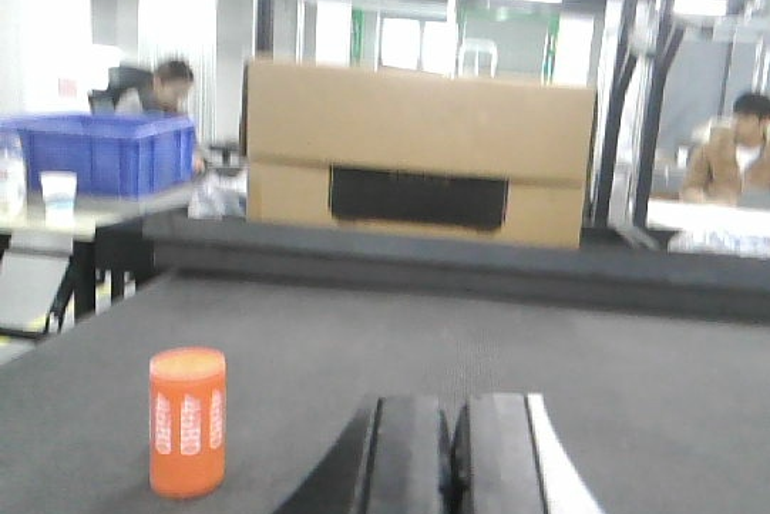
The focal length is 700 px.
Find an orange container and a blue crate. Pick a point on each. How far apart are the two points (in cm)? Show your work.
Orange container: pixel (188, 400), depth ≈ 42.8 cm
Blue crate: pixel (124, 157), depth ≈ 148.6 cm
Offset across the image ≈ 57.7 cm
Depth offset = 148.6 − 42.8 = 105.8 cm
Straight-line distance = √(offset across the image² + depth offset²) = √(57.7² + 105.8²) = 120.5 cm
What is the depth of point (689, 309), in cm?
92.7
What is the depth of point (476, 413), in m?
0.102
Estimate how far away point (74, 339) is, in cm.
70.4
